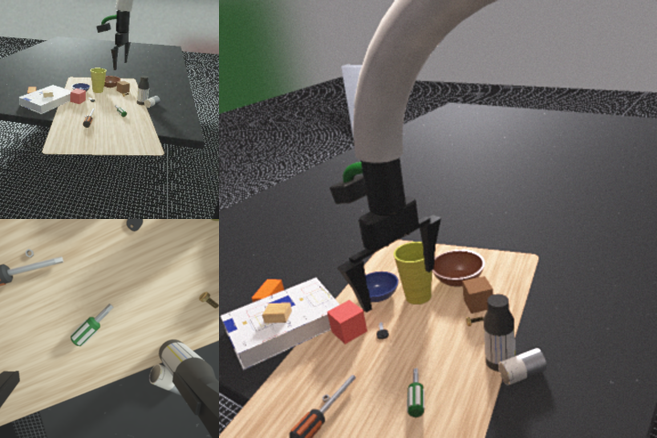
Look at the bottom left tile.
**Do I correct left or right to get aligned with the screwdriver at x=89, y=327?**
Left, that's it.

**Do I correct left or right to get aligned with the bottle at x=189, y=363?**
Right, that's it.

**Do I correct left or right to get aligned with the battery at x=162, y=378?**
Right, that's it.

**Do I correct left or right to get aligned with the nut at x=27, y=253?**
Left, that's it.

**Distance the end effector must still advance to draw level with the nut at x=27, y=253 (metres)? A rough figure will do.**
0.17 m or so.

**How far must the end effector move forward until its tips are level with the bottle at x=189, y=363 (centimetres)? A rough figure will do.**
Roughly 10 cm.

